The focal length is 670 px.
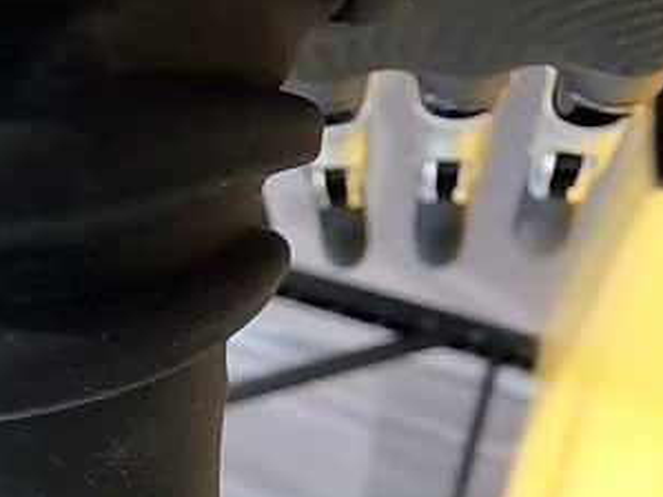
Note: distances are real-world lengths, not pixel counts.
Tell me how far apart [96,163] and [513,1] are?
0.063 meters

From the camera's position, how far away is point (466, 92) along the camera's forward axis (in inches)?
5.60

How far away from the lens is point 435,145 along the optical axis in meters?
0.172

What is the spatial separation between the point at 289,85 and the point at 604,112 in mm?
64

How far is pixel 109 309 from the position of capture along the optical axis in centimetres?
6.4

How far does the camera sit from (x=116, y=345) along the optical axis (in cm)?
6.3

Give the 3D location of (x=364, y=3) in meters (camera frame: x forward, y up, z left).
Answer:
(0.074, 0.025, -0.004)

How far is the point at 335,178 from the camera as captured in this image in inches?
7.01

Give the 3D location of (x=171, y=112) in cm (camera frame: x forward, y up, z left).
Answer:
(5.9, 1.1, 1.4)

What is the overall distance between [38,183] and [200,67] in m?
0.018

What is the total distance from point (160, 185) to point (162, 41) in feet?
0.039

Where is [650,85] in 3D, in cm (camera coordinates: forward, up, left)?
(11.8, 2.8, -5.5)

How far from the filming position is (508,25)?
0.099 metres

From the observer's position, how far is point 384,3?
74 millimetres

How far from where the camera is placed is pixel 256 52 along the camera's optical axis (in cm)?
6.6

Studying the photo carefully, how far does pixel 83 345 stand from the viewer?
62 mm
